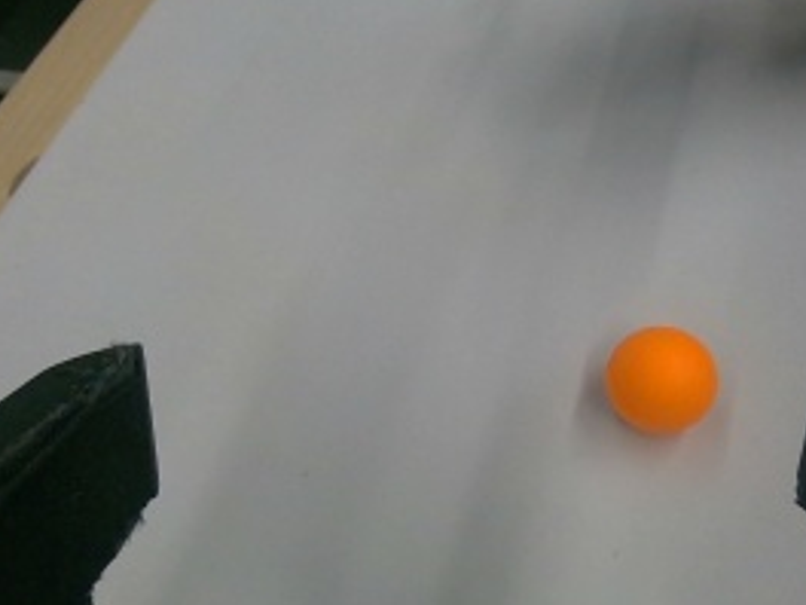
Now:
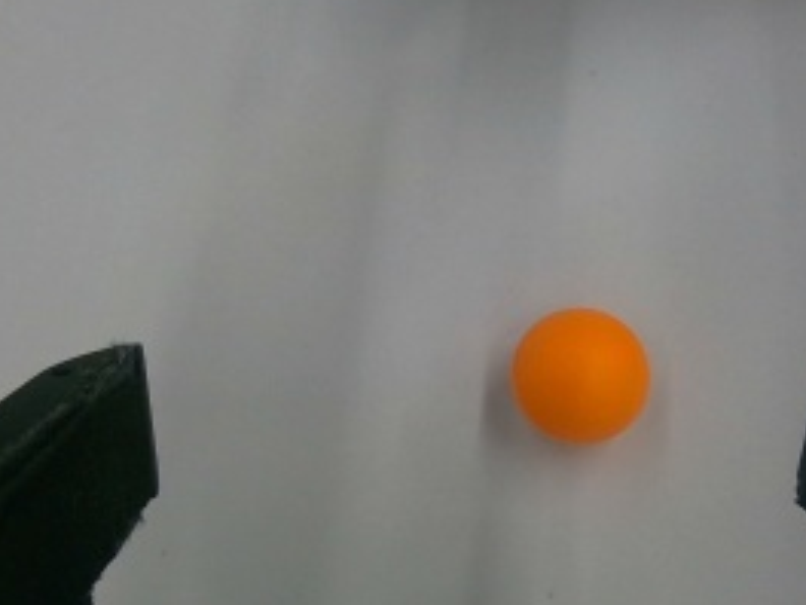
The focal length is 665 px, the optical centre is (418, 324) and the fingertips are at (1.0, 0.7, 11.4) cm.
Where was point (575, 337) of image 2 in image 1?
[657, 347]
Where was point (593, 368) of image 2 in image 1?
[671, 371]
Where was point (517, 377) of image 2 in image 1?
[609, 376]
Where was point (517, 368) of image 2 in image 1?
[609, 369]
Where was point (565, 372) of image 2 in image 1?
[647, 372]
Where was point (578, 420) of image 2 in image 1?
[656, 406]
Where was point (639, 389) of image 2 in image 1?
[709, 391]
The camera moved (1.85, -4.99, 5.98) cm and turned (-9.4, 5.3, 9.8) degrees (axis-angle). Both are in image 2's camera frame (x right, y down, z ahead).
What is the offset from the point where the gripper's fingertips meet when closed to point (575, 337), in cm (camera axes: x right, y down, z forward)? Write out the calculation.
Same point in image 1: (657, 347)
Lens distortion: small
Without the rotation = (657, 347) rotated by (9.4, -5.3, -9.8) degrees = (583, 203)
Disparity in y = 203 - 337 = -134 px
Pixels from centre = 203 - 324 = -121 px
Depth = (focal length × move down - pixels from centre × move ahead) / disparity = (665 × (-4.99) - (-121) × 5.98) / (-134) = (-3318.35 - (-723.58)) / (-134) = -2594.77 / (-134) = 19.4 cm
Right of the camera = (x - centre x) × depth / focal length = (575 - 418) × 19.4 / 665 = 4.6 cm
Down from the camera = (y - centre y) × depth / focal length = (337 - 324) × 19.4 / 665 = 0.4 cm
From the fingertips = (right, down, depth) - fingertips = (4.6, 0.4, 19.4) - (1.0, 0.7, 11.4) = (3.6, -0.3, 8.0) cm
Between the fingers? no
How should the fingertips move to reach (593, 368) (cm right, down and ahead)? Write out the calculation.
Same point in image 1: (671, 371)
Lens distortion: small
Without the rotation = (671, 371) rotated by (9.4, -5.3, -9.8) degrees = (599, 225)
Disparity in y = 225 - 368 = -143 px
Pixels from centre = 225 - 324 = -99 px
Depth = (focal length × move down - pixels from centre × move ahead) / disparity = (665 × (-4.99) - (-99) × 5.98) / (-143) = (-3318.35 - (-592.02)) / (-143) = -2726.33 / (-143) = 19.1 cm
Right of the camera = (x - centre x) × depth / focal length = (593 - 418) × 19.1 / 665 = 5.0 cm
Down from the camera = (y - centre y) × depth / focal length = (368 - 324) × 19.1 / 665 = 1.3 cm
From the fingertips = (right, down, depth) - fingertips = (5.0, 1.3, 19.1) - (1.0, 0.7, 11.4) = (4.0, 0.6, 7.7) cm
Between the fingers? no
